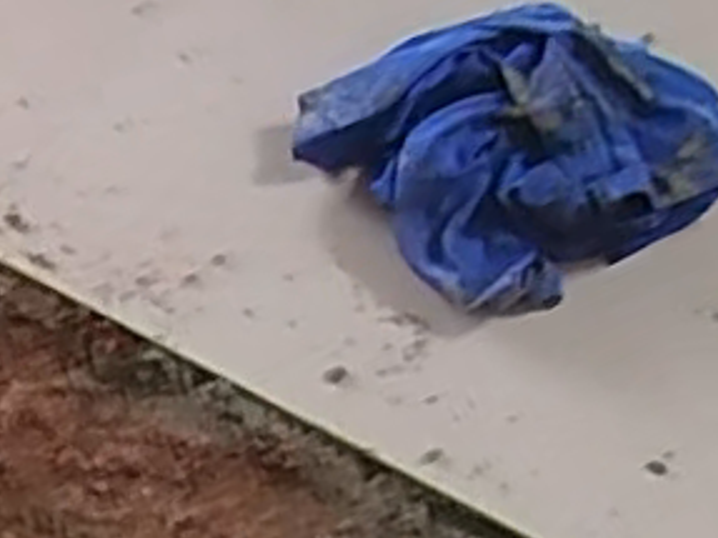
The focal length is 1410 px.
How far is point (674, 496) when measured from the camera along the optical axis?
2.773ft

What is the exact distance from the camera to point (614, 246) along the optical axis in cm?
93.3

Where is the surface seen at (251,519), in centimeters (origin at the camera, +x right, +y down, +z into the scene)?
(-6.5, 15.1, 85.2)

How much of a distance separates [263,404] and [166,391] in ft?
0.211

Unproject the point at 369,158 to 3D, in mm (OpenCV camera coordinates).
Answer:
(7, -77, 977)

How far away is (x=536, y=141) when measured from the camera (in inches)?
36.03

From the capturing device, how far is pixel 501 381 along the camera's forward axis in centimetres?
88.3

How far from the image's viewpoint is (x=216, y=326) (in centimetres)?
90.3

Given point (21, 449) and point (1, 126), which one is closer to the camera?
point (21, 449)

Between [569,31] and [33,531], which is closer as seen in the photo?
[33,531]

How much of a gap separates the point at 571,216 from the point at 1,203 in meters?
0.377

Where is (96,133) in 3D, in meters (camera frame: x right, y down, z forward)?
(-0.184, -0.095, 0.989)

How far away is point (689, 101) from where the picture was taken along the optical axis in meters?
0.944

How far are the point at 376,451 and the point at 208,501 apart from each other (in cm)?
10.7

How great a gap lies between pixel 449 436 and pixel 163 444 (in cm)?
17.7

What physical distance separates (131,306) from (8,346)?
3.29 inches

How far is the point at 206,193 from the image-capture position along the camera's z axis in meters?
0.971

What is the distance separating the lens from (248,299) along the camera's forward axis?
91.6 centimetres

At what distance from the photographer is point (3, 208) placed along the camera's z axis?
3.082 ft

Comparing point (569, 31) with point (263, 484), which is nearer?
point (263, 484)

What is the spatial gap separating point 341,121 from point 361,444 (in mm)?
230
